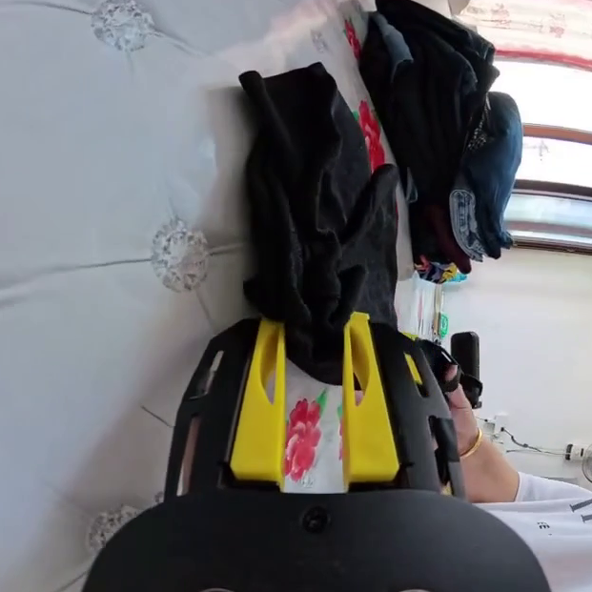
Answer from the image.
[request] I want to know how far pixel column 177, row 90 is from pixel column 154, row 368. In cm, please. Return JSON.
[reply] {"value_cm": 13.9}
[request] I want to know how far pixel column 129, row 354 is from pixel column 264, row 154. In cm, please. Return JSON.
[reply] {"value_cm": 13.2}
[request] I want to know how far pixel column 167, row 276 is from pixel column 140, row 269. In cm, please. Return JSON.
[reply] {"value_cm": 1.4}
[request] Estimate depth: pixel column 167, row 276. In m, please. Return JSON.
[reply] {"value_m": 0.121}
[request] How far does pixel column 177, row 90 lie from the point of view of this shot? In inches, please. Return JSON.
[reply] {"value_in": 4.3}
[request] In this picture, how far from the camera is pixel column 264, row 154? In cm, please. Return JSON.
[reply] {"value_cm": 15.2}
